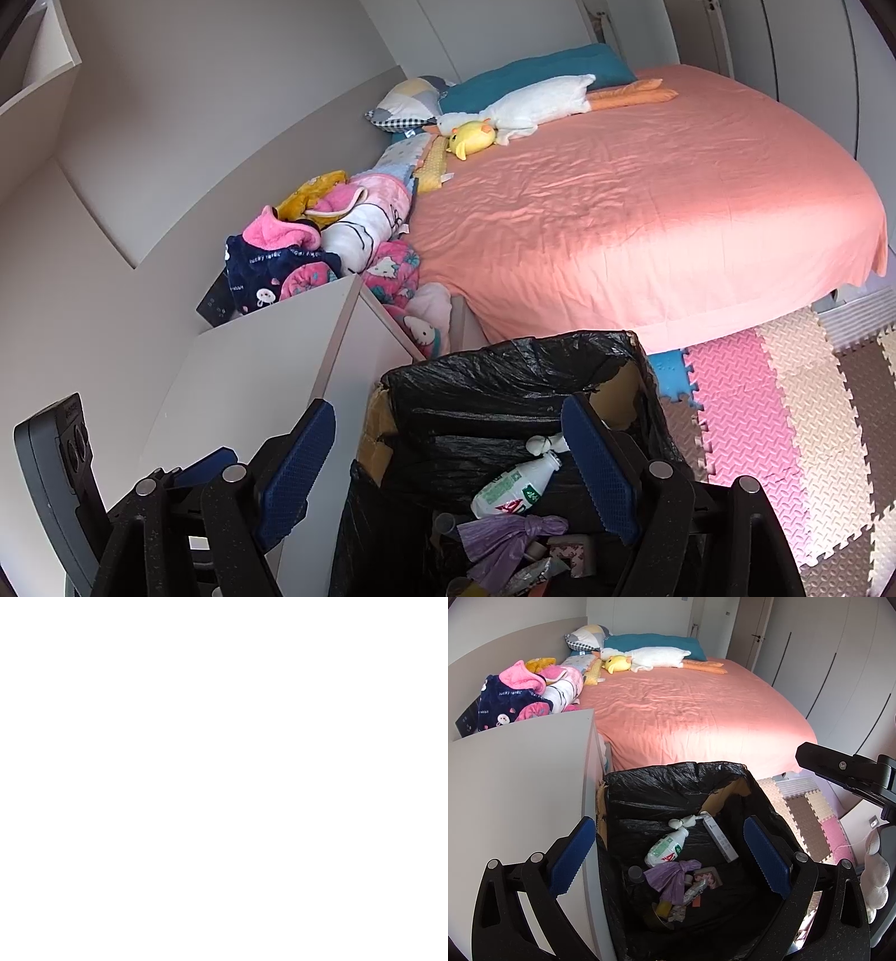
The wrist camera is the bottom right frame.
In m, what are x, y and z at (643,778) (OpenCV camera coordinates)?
(-0.057, -0.001, 0.367)

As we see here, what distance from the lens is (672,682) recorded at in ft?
3.710

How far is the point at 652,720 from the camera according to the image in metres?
0.818

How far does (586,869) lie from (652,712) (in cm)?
80.8

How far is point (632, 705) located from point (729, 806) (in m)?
0.694

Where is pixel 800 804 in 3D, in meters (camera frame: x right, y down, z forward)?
(1.027, 0.213, 1.192)

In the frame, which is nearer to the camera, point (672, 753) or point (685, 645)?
point (672, 753)

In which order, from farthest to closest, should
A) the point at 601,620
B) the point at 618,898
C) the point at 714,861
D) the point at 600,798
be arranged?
the point at 601,620
the point at 714,861
the point at 600,798
the point at 618,898

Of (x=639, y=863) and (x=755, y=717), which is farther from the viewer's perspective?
(x=755, y=717)

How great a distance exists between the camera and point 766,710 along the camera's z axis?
1.061 metres

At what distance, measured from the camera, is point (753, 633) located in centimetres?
181.8

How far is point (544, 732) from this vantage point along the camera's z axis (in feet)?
0.878

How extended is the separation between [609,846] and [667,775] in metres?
0.187

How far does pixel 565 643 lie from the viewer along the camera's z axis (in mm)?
1105

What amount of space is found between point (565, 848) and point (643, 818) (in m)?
0.399

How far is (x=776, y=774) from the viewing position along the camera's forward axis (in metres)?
1.248

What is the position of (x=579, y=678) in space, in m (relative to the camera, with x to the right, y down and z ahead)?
(-0.490, -0.528, 0.777)

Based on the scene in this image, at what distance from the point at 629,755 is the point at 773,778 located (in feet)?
3.745

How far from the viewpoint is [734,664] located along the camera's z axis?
5.715 feet

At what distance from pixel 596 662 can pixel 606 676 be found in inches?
9.36

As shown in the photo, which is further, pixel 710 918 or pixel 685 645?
pixel 685 645

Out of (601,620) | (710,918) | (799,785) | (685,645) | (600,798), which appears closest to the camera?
(600,798)

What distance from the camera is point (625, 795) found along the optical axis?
38.3 centimetres
